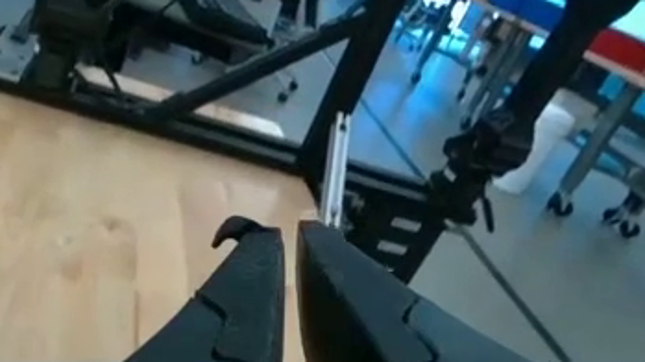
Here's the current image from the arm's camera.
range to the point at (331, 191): 0.77 metres
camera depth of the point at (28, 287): 0.43 metres
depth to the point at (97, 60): 0.77 metres
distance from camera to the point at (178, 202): 0.63 metres
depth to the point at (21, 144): 0.59 metres
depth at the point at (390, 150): 3.80 metres
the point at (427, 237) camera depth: 0.92 metres
